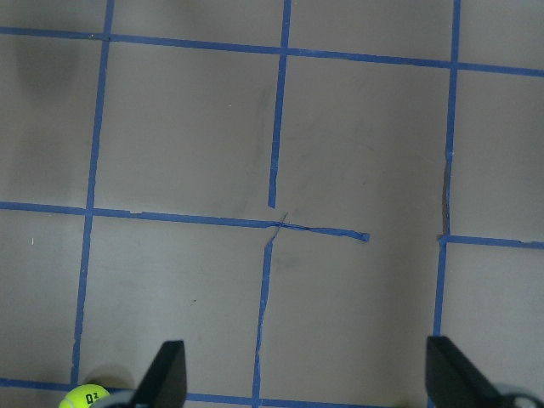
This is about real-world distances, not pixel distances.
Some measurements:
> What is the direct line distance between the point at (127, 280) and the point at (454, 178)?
~46.4 cm
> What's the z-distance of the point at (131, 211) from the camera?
53.3 cm or so.
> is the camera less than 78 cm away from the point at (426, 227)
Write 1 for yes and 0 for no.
1
